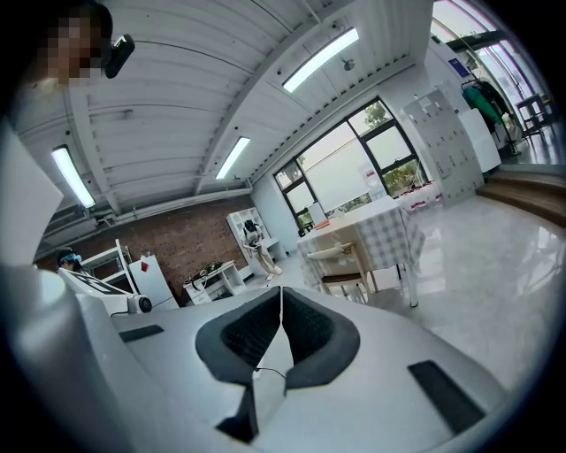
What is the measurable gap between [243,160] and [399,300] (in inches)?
152.31

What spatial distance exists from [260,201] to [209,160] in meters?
2.38

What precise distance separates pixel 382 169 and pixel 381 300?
2.70 m

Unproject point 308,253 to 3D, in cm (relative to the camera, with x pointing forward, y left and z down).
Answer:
(104.8, -19.7, 24.2)

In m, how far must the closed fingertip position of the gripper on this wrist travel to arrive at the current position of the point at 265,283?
2.89

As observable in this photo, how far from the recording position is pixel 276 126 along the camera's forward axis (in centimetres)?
247.5

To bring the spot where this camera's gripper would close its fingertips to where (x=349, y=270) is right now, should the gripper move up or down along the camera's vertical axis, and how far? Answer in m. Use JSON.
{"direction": "down", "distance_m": 0.285}

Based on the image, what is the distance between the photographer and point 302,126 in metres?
2.80

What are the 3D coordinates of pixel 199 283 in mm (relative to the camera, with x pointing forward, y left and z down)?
(2242, 1657, 1184)

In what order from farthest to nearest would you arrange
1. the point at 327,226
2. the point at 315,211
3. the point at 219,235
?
the point at 219,235 > the point at 315,211 > the point at 327,226

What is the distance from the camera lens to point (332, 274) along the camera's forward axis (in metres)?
0.98

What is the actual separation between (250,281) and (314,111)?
4388 millimetres

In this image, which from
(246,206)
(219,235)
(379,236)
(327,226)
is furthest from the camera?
(246,206)

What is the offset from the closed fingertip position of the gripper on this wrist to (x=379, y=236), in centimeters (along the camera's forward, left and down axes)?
(59.8, -58.9, 2.7)

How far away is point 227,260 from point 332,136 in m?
4.22

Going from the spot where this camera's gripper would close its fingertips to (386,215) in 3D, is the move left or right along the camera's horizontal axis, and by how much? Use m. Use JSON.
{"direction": "right", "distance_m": 0.597}

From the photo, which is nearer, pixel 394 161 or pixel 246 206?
pixel 394 161

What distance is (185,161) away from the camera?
2118 mm

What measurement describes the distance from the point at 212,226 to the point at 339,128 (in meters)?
4.14

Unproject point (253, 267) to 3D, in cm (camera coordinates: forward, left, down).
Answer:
(366.3, 86.7, 126.6)

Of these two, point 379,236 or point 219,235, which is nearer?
point 379,236

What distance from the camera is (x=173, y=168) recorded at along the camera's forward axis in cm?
208.4

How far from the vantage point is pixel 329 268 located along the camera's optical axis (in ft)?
3.20

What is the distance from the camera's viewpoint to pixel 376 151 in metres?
2.38

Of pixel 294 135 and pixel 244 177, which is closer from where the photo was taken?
pixel 294 135

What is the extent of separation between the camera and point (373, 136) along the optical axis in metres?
2.29

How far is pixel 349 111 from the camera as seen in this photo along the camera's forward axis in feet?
7.51
